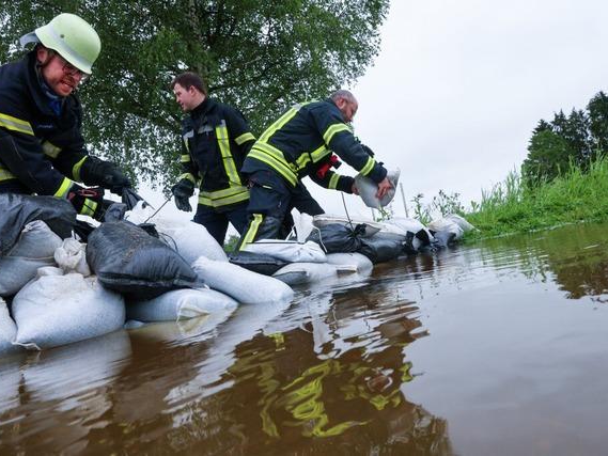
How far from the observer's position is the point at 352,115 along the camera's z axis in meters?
4.61

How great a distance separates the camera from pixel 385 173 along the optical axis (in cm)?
426

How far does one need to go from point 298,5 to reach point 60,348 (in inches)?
367

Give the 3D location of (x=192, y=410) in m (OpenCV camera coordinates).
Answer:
(-0.18, 0.30, 0.83)

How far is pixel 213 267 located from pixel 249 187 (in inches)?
65.0

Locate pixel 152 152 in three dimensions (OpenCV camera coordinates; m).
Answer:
(-3.58, -1.79, 12.08)

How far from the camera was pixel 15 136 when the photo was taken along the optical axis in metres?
2.75

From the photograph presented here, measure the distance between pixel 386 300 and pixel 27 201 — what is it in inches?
69.1

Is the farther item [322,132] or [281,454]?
[322,132]

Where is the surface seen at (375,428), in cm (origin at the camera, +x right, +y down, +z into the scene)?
(9, 25, 63)

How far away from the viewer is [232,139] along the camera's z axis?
4406 millimetres

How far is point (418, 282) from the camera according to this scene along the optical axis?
2.16 m

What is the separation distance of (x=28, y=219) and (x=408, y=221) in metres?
3.81

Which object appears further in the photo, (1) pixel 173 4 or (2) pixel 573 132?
(2) pixel 573 132

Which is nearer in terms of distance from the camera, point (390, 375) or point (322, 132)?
point (390, 375)

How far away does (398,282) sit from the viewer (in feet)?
7.67

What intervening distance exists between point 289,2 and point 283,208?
7.13 m

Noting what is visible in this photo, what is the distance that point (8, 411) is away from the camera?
3.45 feet

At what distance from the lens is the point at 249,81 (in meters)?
11.4

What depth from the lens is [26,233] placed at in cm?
242

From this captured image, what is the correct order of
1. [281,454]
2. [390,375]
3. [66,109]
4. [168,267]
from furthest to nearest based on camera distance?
1. [66,109]
2. [168,267]
3. [390,375]
4. [281,454]

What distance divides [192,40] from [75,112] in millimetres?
7962

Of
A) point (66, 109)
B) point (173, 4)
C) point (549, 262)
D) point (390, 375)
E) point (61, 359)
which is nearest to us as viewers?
point (390, 375)
